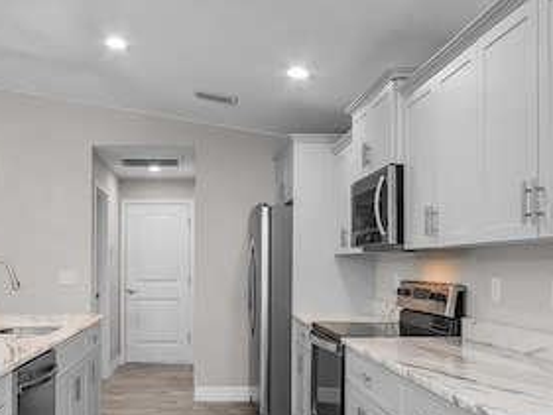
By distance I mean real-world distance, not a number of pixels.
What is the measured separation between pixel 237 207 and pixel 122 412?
2104 mm

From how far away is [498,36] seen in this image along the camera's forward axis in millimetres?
2377

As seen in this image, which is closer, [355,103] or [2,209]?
[355,103]

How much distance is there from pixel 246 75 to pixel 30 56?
5.25ft

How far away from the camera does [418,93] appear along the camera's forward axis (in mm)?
3185

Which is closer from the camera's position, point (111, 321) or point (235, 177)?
point (235, 177)

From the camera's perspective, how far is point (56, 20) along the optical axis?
12.1 feet

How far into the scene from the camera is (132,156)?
237 inches

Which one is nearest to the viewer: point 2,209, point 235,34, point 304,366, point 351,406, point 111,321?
point 351,406

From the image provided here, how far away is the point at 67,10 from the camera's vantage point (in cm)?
352

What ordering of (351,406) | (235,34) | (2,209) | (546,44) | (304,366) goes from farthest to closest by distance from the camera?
(2,209) > (304,366) > (235,34) > (351,406) > (546,44)

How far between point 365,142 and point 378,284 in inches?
51.6

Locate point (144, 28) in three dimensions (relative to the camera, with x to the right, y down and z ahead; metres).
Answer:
(-0.80, -1.05, 3.65)

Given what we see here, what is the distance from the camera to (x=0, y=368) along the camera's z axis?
1958 millimetres

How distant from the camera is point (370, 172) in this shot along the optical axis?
3731mm

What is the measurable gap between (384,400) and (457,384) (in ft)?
1.98

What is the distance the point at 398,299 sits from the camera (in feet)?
13.0

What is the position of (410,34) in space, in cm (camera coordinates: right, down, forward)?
(66, -87, 337)

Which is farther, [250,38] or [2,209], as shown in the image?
[2,209]

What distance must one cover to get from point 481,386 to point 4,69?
4.33 meters

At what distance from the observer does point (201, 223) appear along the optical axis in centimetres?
557

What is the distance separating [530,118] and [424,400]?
985 mm

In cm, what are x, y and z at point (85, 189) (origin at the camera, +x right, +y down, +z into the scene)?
(-173, -16, 532)
